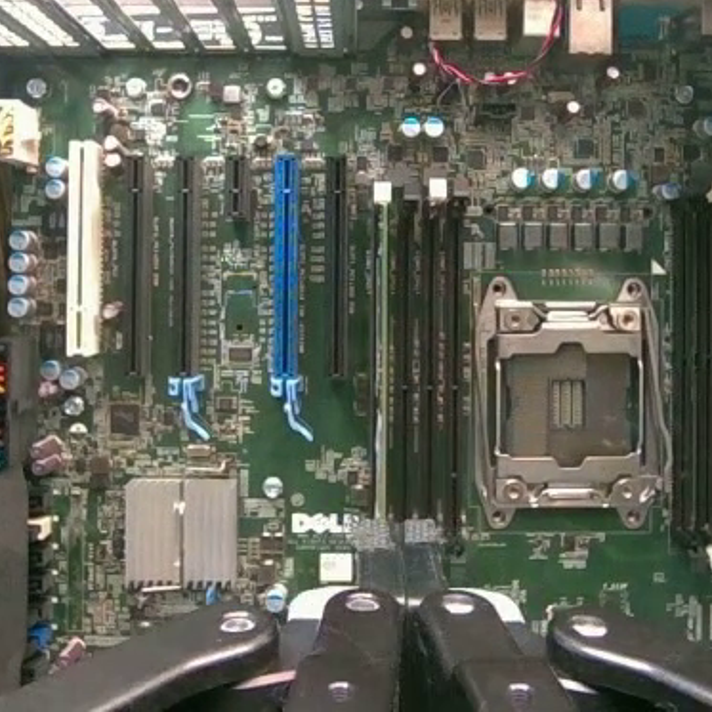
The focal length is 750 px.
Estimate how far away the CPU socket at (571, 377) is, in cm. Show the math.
Actual size ≈ 8.4 cm
Edge pixels: (570, 505), (573, 301)
Size in the image = √((573 − 570)² + (505 − 301)²) = 204 px
Distance from the camera = focal length × actual size / size in the image = 750 × 8.4 / 204 = 30.9 cm
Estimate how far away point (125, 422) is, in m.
0.312
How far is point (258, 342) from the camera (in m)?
0.314
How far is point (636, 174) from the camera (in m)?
0.317
